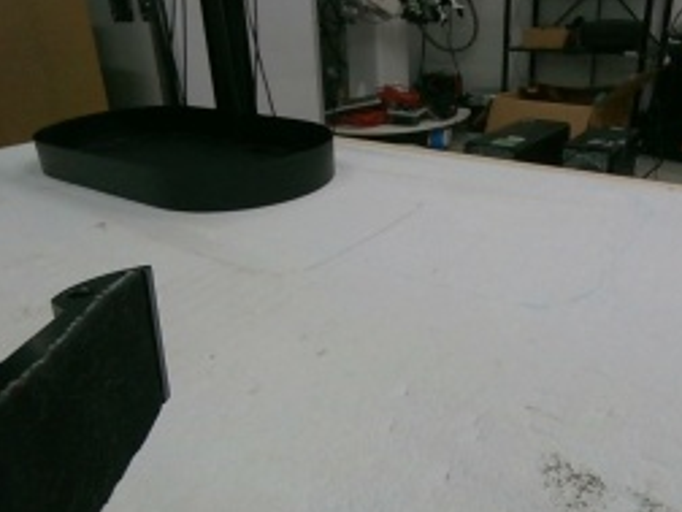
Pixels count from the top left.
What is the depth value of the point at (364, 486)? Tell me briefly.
Close to 6.9 in.

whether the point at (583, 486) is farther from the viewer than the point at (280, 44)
no

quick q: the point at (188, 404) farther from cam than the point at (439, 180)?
no

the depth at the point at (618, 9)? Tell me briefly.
It's roughly 109.9 in from the lens.

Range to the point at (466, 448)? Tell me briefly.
About 7.3 in from the camera.

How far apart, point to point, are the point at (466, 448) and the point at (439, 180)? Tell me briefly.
Looks like 10.9 in.

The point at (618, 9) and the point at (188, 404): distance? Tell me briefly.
Approximately 125.8 in.

